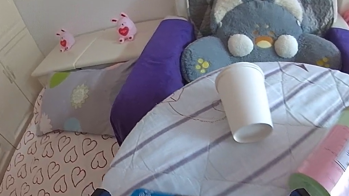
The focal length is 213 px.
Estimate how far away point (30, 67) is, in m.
1.314
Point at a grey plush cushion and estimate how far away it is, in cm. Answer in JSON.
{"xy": [258, 40], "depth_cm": 72.5}
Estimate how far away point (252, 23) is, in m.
0.709
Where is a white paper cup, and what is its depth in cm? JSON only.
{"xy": [245, 102], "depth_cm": 25.3}
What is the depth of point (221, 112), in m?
0.317
